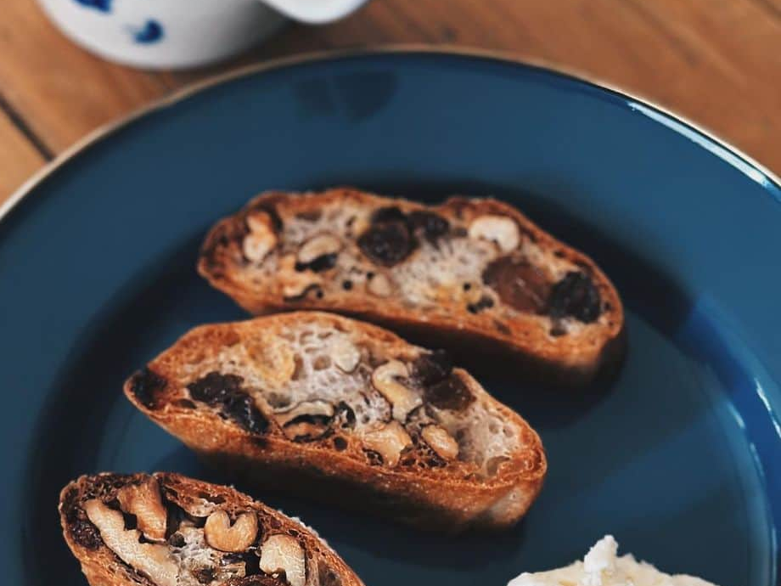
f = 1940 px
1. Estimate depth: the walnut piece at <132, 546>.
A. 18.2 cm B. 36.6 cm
B. 36.6 cm
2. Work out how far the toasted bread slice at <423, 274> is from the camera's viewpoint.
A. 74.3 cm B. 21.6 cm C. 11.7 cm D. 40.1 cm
D. 40.1 cm
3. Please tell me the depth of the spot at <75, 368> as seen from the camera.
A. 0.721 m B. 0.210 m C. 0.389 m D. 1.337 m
C. 0.389 m
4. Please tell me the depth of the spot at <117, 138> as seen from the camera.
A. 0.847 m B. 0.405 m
B. 0.405 m
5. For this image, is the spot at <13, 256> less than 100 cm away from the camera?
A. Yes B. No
A. Yes
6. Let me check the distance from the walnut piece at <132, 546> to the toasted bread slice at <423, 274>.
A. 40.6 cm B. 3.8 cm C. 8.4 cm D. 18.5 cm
C. 8.4 cm
